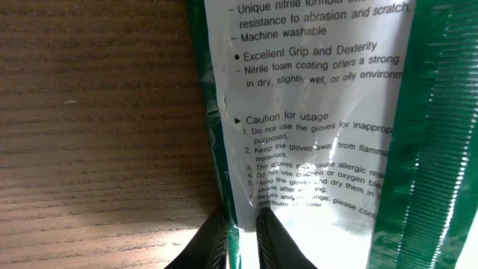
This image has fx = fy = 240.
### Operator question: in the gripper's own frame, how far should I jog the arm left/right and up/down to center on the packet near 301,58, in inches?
Right 0.8 inches, then up 2.4 inches.

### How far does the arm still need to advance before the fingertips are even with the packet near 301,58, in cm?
Around 0.7 centimeters.

